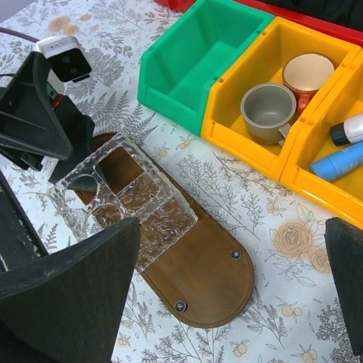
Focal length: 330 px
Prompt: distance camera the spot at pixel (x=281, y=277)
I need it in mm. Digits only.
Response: 343

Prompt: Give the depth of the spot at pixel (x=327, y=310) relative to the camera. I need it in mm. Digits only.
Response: 313

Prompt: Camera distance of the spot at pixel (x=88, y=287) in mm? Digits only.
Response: 104

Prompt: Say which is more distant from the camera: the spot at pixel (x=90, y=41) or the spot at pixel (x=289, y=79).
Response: spot at pixel (x=90, y=41)

